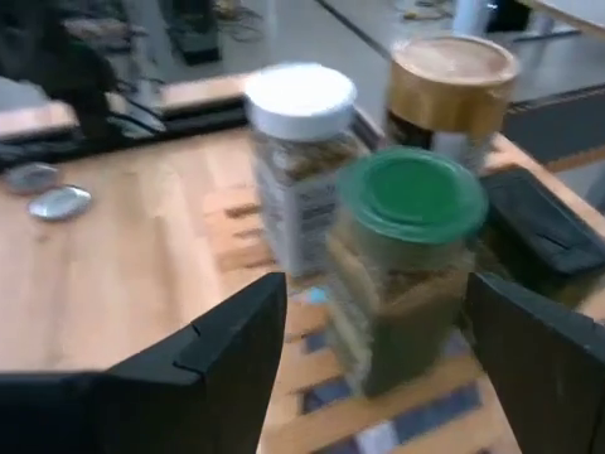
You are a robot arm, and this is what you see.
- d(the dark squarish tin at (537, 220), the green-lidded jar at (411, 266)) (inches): 2.5
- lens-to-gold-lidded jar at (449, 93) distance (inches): 6.7
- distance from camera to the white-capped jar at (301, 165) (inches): 6.9
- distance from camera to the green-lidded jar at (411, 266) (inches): 4.8
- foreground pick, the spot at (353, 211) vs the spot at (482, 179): spot at (353, 211)
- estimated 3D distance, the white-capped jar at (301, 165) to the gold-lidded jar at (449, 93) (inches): 2.8
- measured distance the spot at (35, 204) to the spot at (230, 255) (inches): 16.4
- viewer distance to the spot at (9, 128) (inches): 26.3
